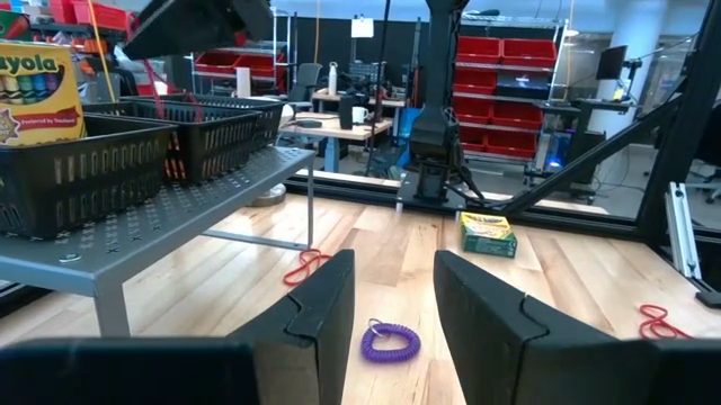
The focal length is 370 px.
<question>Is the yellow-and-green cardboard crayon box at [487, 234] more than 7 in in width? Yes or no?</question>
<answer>No</answer>
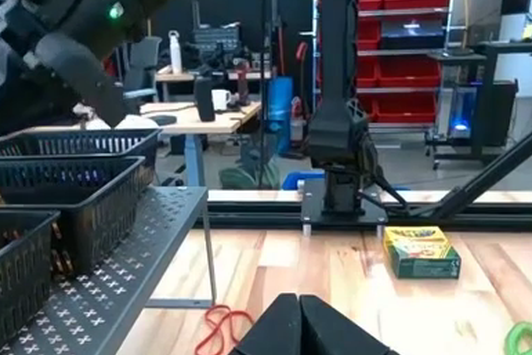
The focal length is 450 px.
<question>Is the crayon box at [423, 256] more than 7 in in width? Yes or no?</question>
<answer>No</answer>
